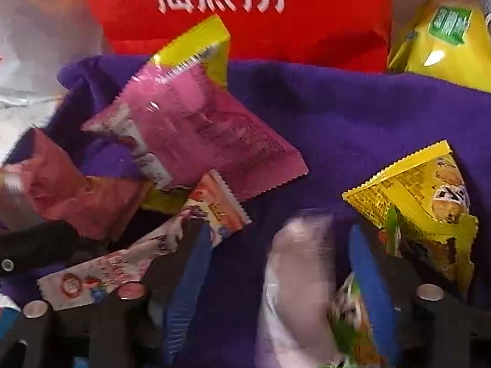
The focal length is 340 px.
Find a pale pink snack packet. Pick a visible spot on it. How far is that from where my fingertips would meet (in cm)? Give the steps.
Where the fingertips would meet: pixel (284, 234), depth ≈ 12.9 cm
Pale pink snack packet: pixel (181, 126), depth ≈ 16.7 cm
Forward = object depth - fingertip depth = 16.7 - 12.9 = 3.8 cm
Right of the fingertips ≈ -5.2 cm
Down from the fingertips ≈ -4.4 cm
Distance = √(forward² + right² + down²) = √(3.8² + (-5.2)² + (-4.4)²) = 7.8 cm
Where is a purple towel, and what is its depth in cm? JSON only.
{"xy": [351, 126], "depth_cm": 22.3}
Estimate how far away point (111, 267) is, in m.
0.147
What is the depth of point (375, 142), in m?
0.213
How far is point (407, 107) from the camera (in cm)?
20.8
